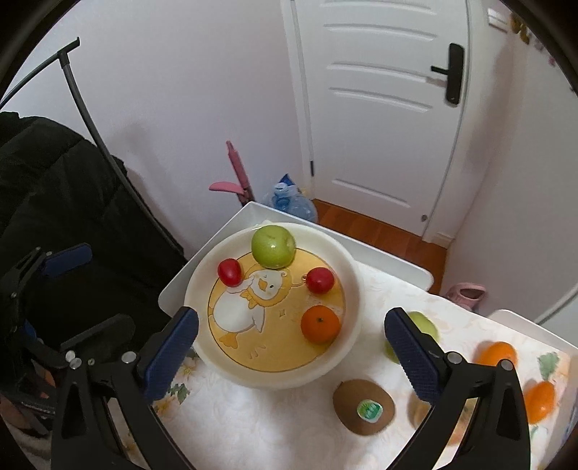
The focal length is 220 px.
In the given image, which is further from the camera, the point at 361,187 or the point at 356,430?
the point at 361,187

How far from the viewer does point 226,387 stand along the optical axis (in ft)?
0.642

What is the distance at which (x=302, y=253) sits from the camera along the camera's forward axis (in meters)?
0.286

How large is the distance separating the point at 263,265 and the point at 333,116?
3.270 feet

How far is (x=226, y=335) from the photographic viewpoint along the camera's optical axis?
22.8 cm

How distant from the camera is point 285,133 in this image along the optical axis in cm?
103.4

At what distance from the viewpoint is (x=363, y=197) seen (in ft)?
4.103

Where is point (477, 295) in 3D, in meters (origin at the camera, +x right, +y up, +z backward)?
(0.544, -0.142, -0.460)

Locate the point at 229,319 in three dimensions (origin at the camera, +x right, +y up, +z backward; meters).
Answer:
(-0.070, -0.085, -0.241)

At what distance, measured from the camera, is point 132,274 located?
0.416m

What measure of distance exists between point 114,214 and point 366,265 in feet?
1.664

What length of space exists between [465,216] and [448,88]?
667 millimetres

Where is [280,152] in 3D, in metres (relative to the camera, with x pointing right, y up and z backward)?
(-0.047, 0.487, -1.067)

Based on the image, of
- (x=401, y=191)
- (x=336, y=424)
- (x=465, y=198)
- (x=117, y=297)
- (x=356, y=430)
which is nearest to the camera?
(x=356, y=430)

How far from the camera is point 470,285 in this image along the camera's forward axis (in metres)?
0.462

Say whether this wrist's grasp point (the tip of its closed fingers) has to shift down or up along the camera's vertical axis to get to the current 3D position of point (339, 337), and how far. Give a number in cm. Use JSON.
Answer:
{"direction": "down", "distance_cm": 5.4}

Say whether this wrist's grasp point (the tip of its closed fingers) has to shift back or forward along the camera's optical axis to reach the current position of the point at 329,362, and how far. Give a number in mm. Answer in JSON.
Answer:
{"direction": "forward", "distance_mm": 46}

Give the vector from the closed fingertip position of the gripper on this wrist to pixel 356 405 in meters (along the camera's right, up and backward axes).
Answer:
(0.055, -0.098, -0.017)

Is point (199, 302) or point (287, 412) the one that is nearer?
point (287, 412)

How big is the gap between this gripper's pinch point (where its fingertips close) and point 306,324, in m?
0.086

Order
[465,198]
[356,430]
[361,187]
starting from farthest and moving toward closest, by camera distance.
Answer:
[361,187], [465,198], [356,430]

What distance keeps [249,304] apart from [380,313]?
0.500 ft

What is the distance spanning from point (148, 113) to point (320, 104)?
811mm

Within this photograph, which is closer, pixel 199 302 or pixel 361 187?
pixel 199 302

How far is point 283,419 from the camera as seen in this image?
170 mm

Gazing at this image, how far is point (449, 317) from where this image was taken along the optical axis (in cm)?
20.5

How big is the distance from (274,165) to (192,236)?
557mm
